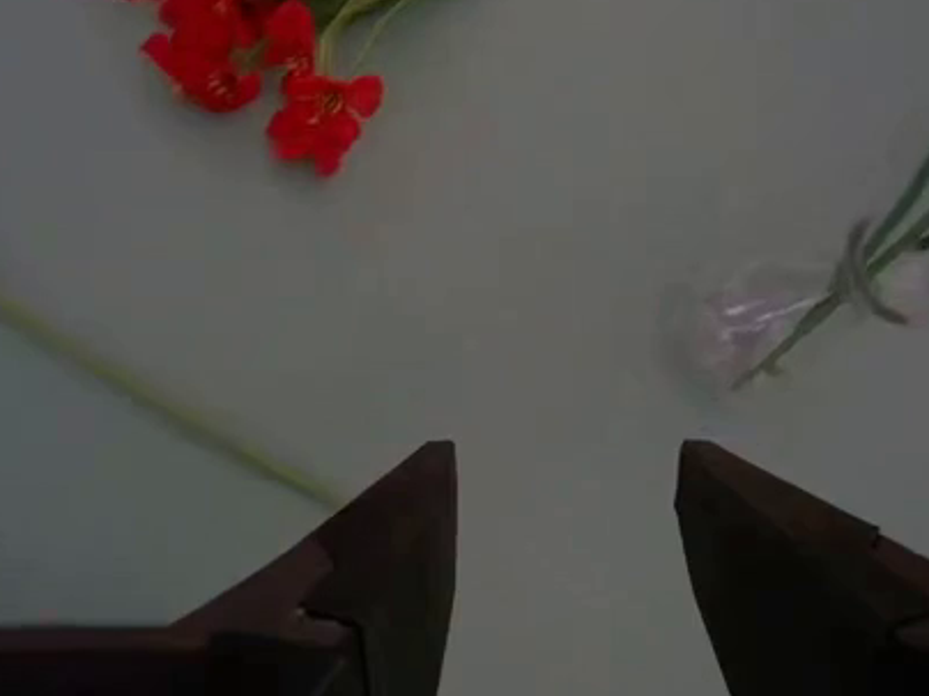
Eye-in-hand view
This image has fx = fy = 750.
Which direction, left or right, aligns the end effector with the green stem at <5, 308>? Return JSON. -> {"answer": "left"}
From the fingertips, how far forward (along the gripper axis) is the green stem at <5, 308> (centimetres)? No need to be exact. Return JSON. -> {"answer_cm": 14}
